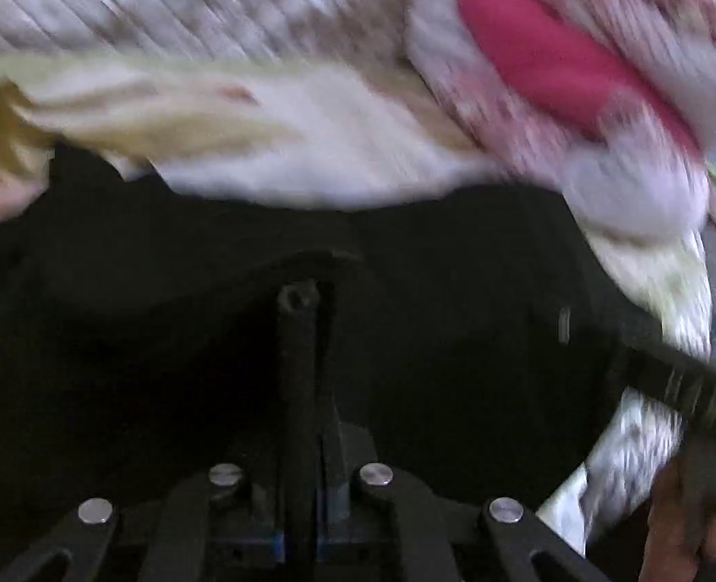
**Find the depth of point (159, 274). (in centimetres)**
14.2 cm

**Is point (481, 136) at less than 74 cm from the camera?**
yes

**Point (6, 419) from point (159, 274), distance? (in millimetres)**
77 mm

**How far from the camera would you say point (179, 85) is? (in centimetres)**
28.8 cm

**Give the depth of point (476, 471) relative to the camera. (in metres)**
0.163 m

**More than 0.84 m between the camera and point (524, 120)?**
no

